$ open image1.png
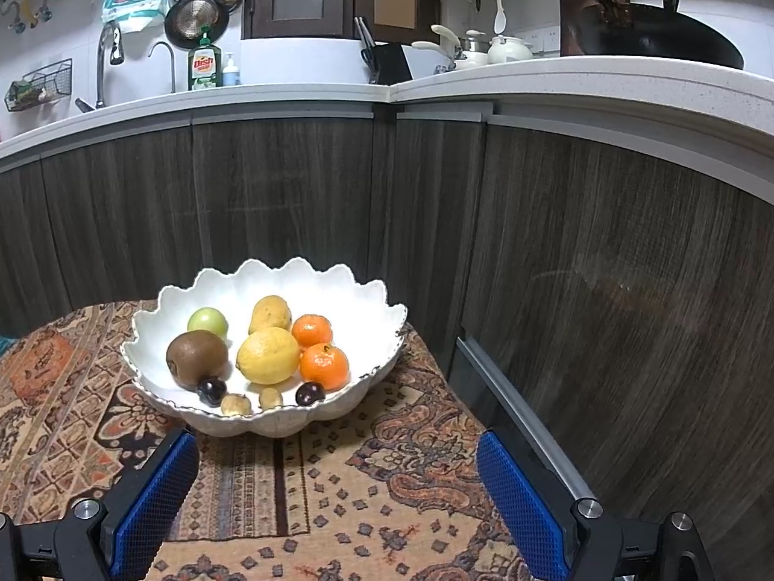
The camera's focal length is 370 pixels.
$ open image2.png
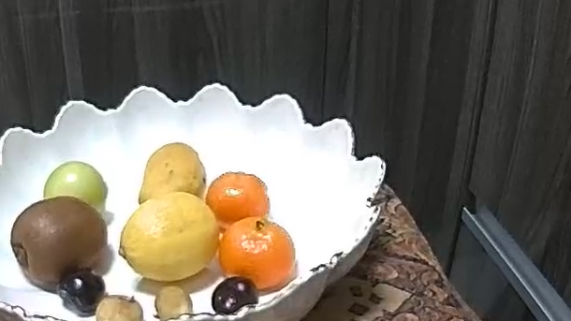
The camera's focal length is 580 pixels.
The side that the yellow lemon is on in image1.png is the left.
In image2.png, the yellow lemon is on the left.
